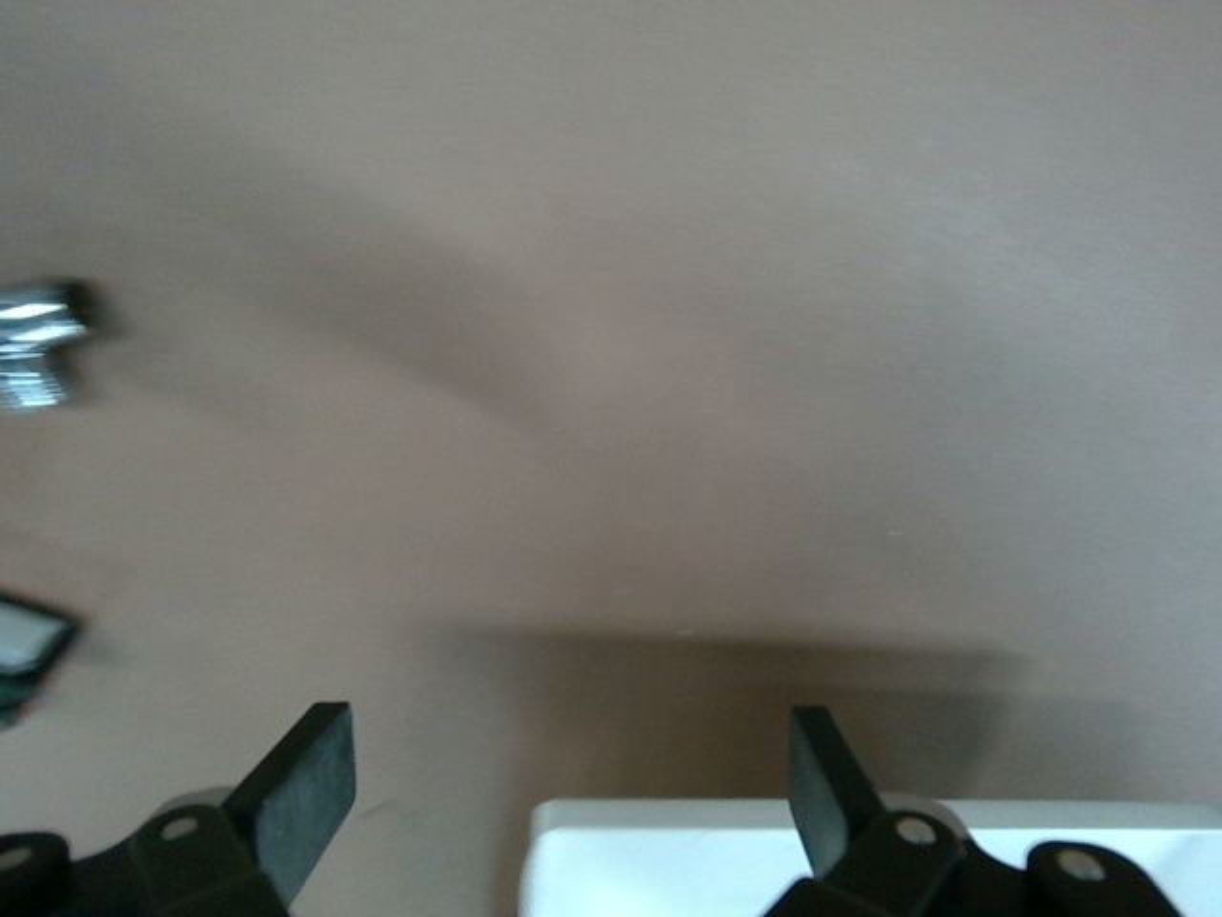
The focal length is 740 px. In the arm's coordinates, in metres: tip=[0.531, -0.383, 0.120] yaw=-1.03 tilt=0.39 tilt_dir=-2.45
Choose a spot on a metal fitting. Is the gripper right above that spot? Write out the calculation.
Metal fitting: at (48, 316)
Spot straight below the gripper: (567, 477)
Error right in the picture: about -0.154 m
Error up in the picture: about 0.073 m
Picture right, in the arm's axes = (cos(yaw), sin(yaw)) = (cos(-1.03), sin(-1.03)) = (0.515, -0.857)
Picture up, in the arm's axes = (-sin(yaw), cos(yaw)) = (0.857, 0.515)
Move = error right * picture right + error up * picture up = -0.154 * (0.515, -0.857) + 0.073 * (0.857, 0.515) = (-0.017, 0.170) m
New position = tip + move = (0.531, -0.383) + (-0.017, 0.170) = (0.514, -0.213) m
Length of the move = sqrt((-0.017)^2 + 0.170^2) = 0.171 m
Lined up (within 0.02 m)? 0.171 >= 0.02, so no
